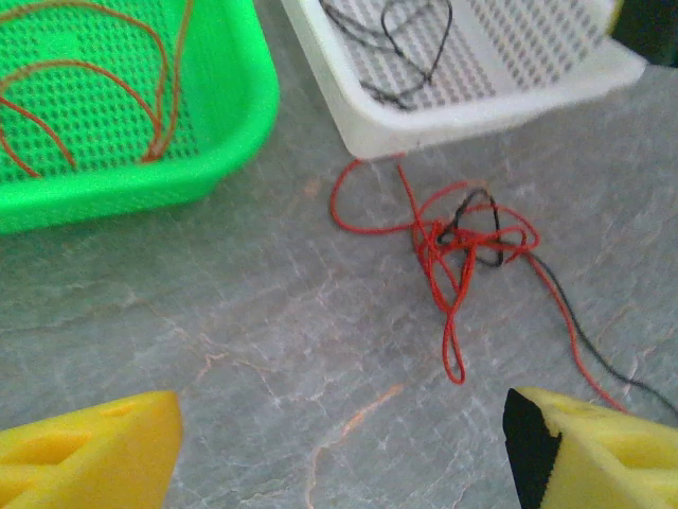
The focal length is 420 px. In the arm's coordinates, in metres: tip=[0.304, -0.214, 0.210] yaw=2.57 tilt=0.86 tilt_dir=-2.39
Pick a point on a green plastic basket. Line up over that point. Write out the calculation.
Green plastic basket: pixel (229, 82)
Going straight down, the gripper lands at: (260, 415)
Offset right in the picture ~ -0.038 m
Offset up in the picture ~ 0.210 m
Picture right, in the arm's axes = (cos(yaw), sin(yaw)) = (cos(2.57), sin(2.57)) = (-0.841, 0.541)
Picture up, in the arm's axes = (-sin(yaw), cos(yaw)) = (-0.541, -0.841)
Move = offset right * picture right + offset up * picture up = -0.038 * (-0.841, 0.541) + 0.210 * (-0.541, -0.841) = (-0.082, -0.197) m
Target = tip + move = (0.304, -0.214) + (-0.082, -0.197) = (0.222, -0.411) m
Length of the move = sqrt((-0.082)**2 + (-0.197)**2) = 0.213 m
Lined up before moving (within 0.02 m)? 0.213 >= 0.02, so no
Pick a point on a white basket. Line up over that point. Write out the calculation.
White basket: pixel (521, 58)
Going straight down, the gripper lands at: (260, 415)
Offset right in the picture ~ 0.230 m
Offset up in the picture ~ 0.323 m
Picture right, in the arm's axes = (cos(yaw), sin(yaw)) = (cos(2.57), sin(2.57)) = (-0.841, 0.541)
Picture up, in the arm's axes = (-sin(yaw), cos(yaw)) = (-0.541, -0.841)
Move = offset right * picture right + offset up * picture up = 0.230 * (-0.841, 0.541) + 0.323 * (-0.541, -0.841) = (-0.368, -0.147) m
Target = tip + move = (0.304, -0.214) + (-0.368, -0.147) = (-0.064, -0.361) m
Length of the move = sqrt((-0.368)**2 + (-0.147)**2) = 0.396 m
Lined up before moving (within 0.02 m)? 0.396 >= 0.02, so no
